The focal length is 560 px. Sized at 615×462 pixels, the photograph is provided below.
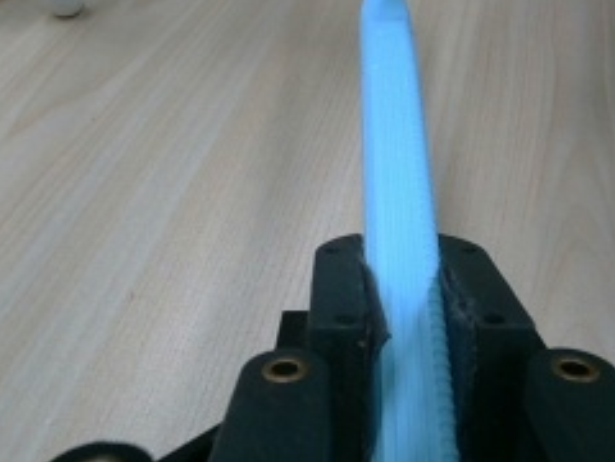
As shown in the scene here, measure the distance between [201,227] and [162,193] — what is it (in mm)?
20

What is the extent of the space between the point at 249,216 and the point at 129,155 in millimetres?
51

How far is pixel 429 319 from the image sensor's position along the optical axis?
7.8cm

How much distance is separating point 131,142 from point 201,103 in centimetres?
3.0

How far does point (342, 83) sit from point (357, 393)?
0.553 feet

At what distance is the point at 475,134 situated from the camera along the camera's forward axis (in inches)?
7.96

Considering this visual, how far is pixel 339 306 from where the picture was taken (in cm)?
7.5

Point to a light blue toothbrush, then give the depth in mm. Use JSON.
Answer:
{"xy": [398, 165], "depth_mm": 94}

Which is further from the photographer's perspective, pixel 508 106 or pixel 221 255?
pixel 508 106

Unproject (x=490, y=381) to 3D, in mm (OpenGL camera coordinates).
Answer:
(23, -19, -68)

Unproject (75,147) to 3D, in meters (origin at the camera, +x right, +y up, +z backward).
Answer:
(-0.080, 0.029, -0.199)

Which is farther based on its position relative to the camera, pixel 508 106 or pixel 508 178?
pixel 508 106

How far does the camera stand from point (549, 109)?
0.211m

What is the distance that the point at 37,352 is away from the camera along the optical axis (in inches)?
6.00

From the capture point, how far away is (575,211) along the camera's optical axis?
18.0cm

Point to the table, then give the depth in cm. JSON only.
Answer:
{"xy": [62, 214], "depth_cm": 18.1}

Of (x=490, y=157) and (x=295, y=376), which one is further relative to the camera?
(x=490, y=157)

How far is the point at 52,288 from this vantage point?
6.48 inches

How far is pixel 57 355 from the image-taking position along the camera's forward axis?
0.152 meters
